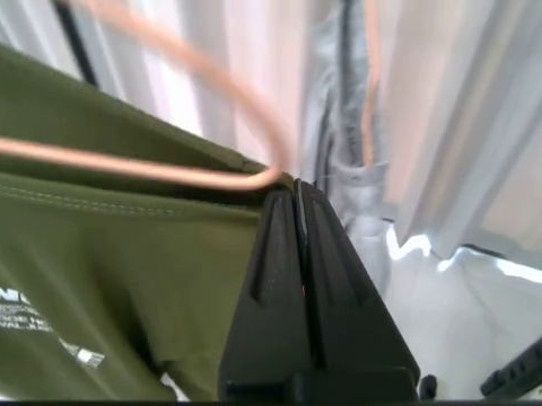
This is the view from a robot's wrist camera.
Could you estimate how far the spot at (468, 38) is from the camera (feet)? Answer in a sentence.
Its depth is about 2.7 ft.
depth of the spot at (411, 218)
(Unit: feet) Tell me briefly.
Approximately 4.3 ft.
i need the depth for the spot at (428, 319)
(Unit: feet) Tell me briefly.
Approximately 3.9 ft.
What depth does the camera see the spot at (31, 31) at (feet)? Answer in a sentence.
The spot at (31, 31) sits about 4.8 ft away.
Compute the norm of the vector from the spot at (468, 38) to the spot at (276, 54). (Unit: feet) Tell me briefly.
Approximately 1.7 ft.
